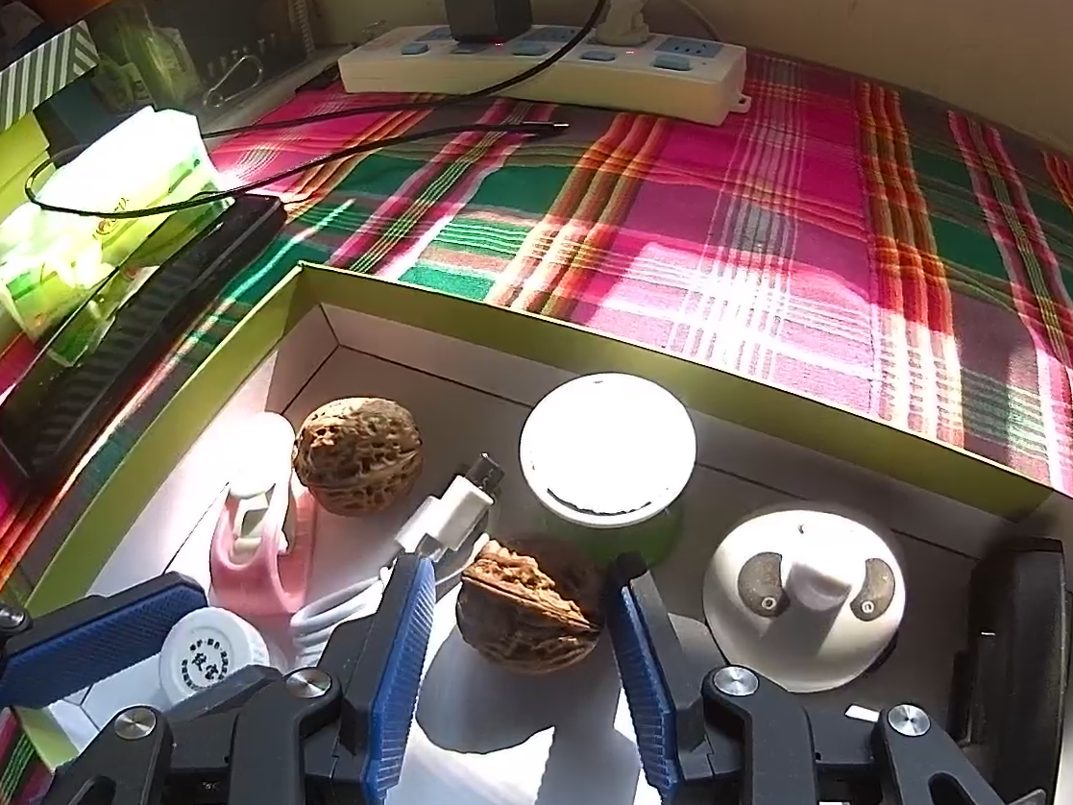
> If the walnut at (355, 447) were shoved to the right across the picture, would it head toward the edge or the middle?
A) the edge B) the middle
B)
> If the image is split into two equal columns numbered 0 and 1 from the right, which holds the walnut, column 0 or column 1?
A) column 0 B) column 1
B)
